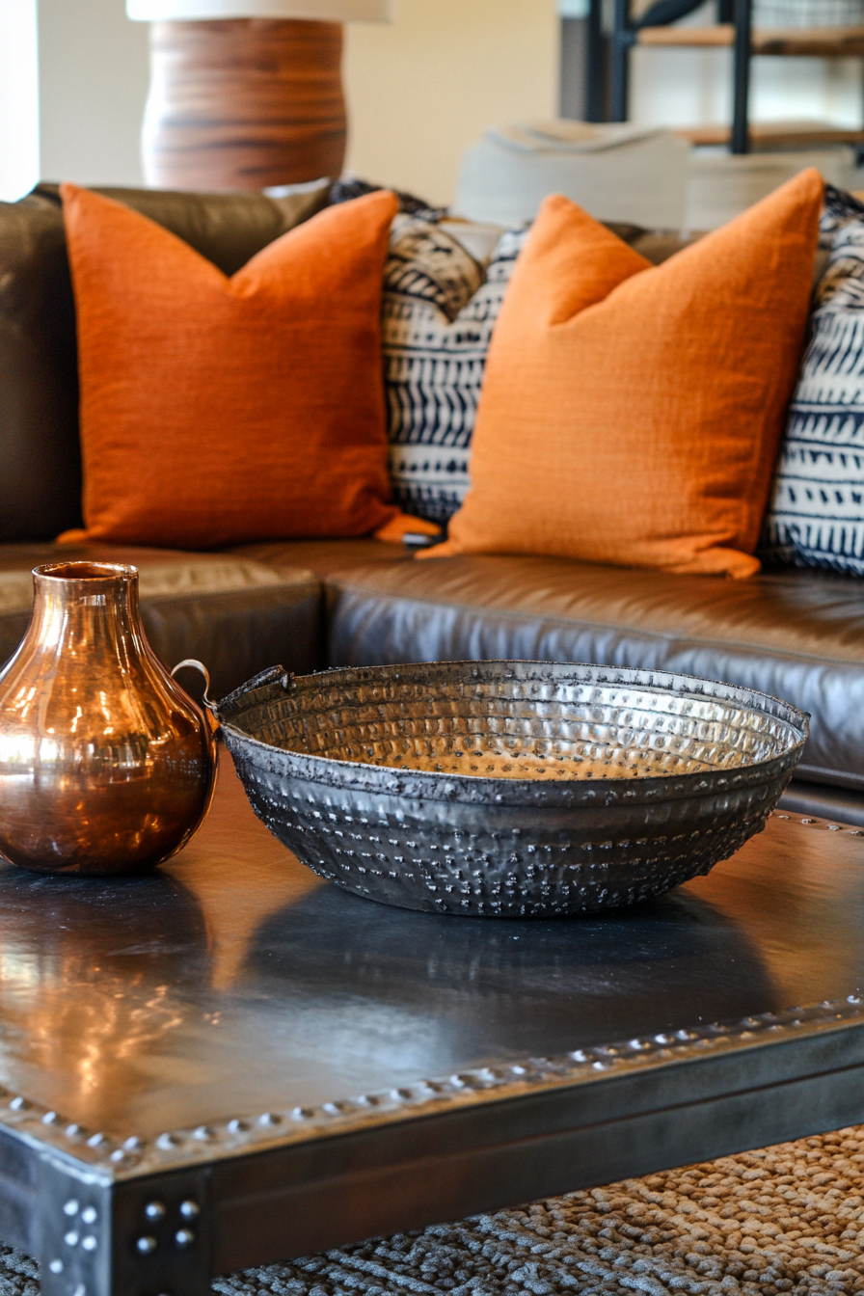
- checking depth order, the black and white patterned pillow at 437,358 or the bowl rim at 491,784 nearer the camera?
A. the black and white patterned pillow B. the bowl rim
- B
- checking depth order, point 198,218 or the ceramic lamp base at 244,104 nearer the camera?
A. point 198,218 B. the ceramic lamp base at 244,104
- A
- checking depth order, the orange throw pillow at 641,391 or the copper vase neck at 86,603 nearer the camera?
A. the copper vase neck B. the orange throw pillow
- A
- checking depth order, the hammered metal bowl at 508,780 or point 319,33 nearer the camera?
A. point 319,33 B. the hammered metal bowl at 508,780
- B
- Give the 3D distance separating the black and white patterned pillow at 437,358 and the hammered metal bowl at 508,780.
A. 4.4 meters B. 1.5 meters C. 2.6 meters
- B
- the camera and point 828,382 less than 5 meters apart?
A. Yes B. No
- A
